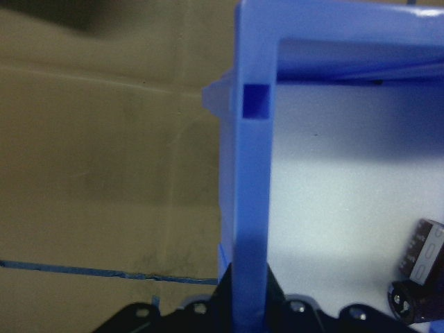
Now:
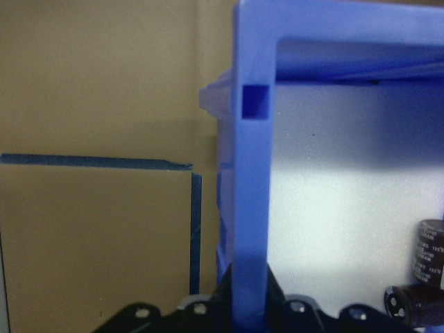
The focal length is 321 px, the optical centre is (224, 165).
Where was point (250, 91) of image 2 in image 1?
moved
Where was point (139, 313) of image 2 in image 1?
on the gripper
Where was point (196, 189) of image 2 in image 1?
out of view
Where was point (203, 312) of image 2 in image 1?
on the gripper
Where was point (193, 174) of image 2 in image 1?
out of view
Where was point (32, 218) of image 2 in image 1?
out of view
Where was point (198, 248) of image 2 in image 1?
out of view
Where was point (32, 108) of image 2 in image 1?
out of view
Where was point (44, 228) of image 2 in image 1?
out of view
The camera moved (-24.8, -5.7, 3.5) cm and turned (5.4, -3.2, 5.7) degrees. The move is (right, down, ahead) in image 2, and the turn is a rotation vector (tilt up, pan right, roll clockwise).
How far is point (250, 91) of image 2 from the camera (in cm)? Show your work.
Match in image 1: it moved, so can't triangulate
Estimated depth: about 9.8 cm
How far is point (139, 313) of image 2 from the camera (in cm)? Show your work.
Match in image 1: it moves with the camera, so can't triangulate
Estimated depth: about 10.8 cm
